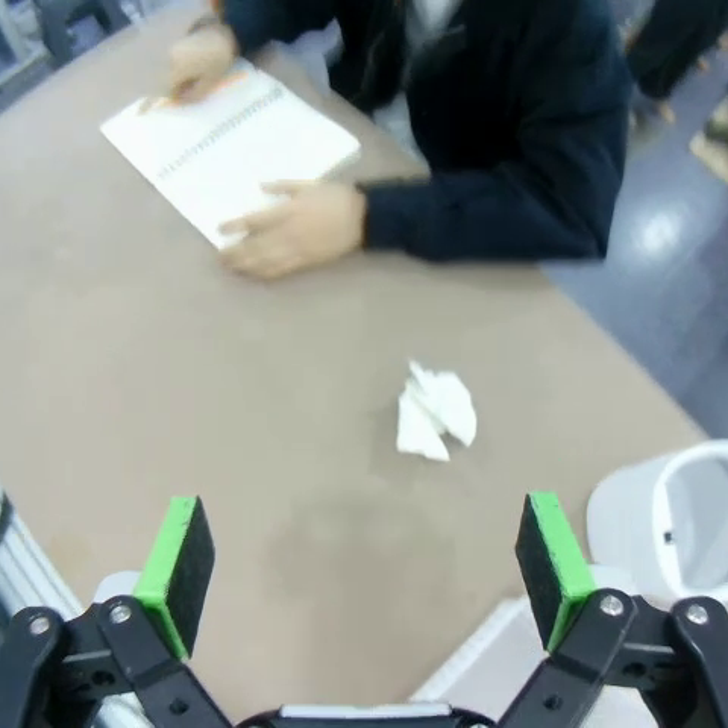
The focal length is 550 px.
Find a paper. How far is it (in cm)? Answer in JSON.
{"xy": [434, 401], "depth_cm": 53.0}
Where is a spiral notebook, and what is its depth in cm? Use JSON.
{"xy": [208, 152], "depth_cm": 58.8}
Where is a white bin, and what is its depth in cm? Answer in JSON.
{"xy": [696, 519], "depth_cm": 51.2}
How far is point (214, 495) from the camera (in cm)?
48.8
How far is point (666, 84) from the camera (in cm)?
164.1
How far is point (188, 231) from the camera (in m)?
0.56
